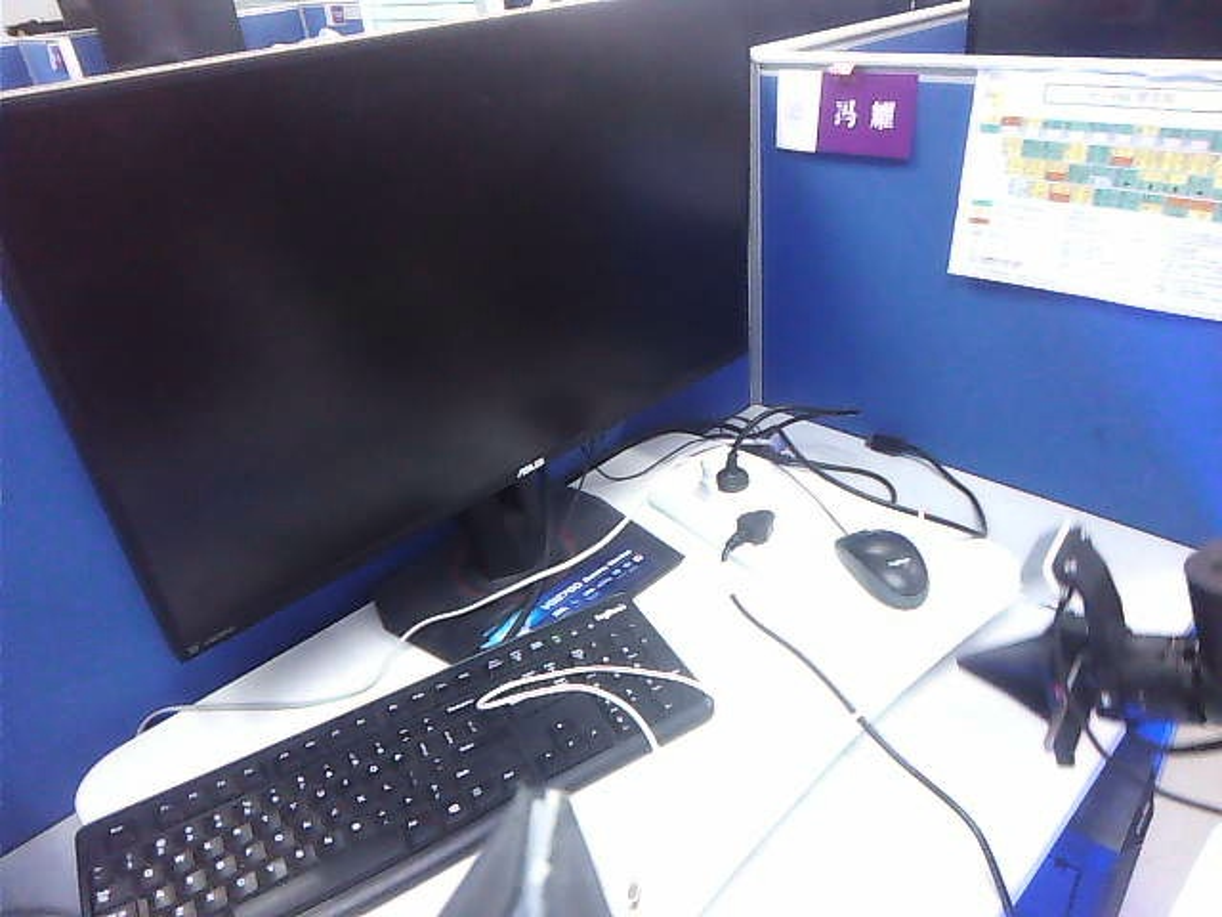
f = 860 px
### Moving sideways, through which edge could the black mouse leave the frame only after the longer trip: left or right?
left

### In a left-right mirrored copy of this photo, which side shows the black mouse, left or right?
left

